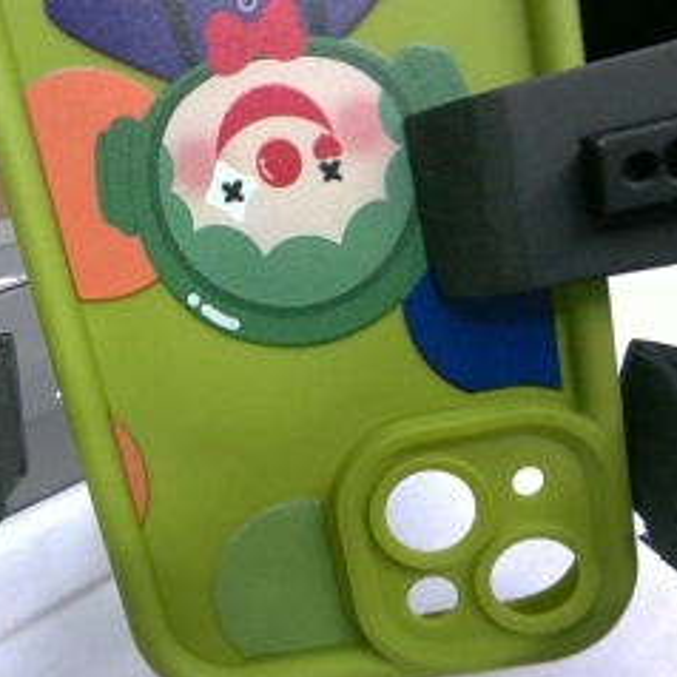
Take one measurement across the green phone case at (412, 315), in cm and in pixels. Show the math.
True size ≈ 7.4 cm
Edge pixels: (54, 355), (606, 294)
Size in the image = √((606 - 54)² + (355 - 294)²) = 555 px
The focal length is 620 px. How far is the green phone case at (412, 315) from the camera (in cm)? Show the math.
Distance from the camera = focal length · true size / size in the image = 620 · 7.4 / 555 = 8.3 cm
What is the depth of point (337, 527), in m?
0.08
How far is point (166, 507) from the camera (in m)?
0.08
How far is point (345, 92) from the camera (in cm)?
7.1
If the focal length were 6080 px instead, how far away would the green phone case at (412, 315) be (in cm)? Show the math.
Distance from the camera = focal length · true size / size in the image = 6080 · 7.4 / 555 = 81.1 cm
